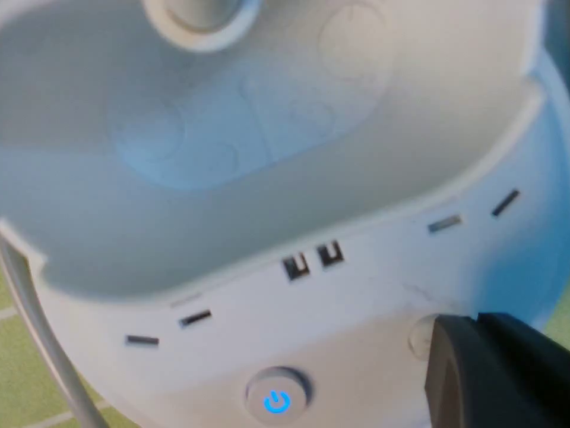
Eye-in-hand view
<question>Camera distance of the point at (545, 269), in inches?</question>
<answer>5.4 inches.</answer>
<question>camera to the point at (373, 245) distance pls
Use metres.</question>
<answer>0.131 metres.</answer>
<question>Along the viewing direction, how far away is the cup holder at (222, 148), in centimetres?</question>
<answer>12.3 centimetres.</answer>
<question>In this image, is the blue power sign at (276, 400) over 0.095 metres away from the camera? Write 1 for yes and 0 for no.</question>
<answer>1</answer>
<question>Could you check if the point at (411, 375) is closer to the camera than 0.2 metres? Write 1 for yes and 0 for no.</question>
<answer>1</answer>
